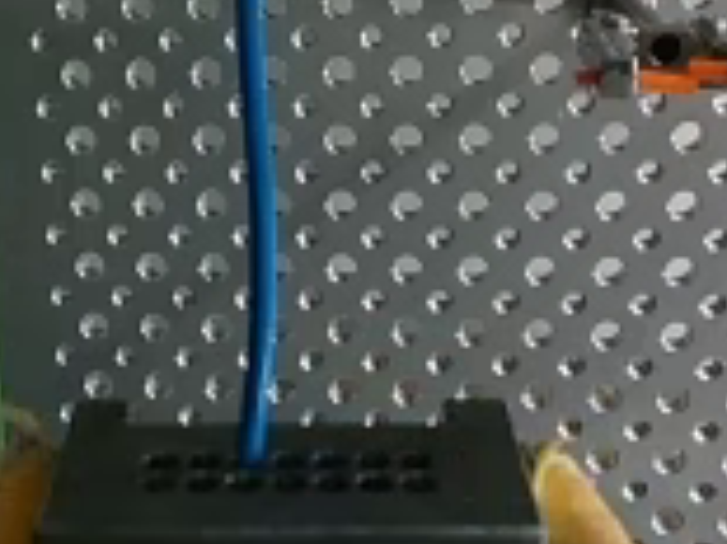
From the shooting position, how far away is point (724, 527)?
0.448 metres

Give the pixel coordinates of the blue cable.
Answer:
[255,110]

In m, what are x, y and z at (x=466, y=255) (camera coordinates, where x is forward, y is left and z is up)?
(0.428, -0.031, 0.005)

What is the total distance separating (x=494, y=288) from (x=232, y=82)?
0.101 m

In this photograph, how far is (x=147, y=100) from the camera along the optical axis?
0.423 m

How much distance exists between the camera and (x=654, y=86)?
10.16 inches

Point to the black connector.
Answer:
(288, 471)

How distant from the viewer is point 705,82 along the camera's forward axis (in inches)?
10.06

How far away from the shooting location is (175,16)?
1.366 ft

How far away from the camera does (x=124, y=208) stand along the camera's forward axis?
0.433m

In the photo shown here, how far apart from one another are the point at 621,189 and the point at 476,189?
0.042 metres

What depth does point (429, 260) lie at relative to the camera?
0.430 meters

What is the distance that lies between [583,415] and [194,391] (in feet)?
0.401

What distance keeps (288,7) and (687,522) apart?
201 millimetres

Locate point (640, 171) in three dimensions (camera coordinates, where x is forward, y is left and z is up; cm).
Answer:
(42.1, -8.0, 2.9)

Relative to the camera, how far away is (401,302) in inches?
17.08
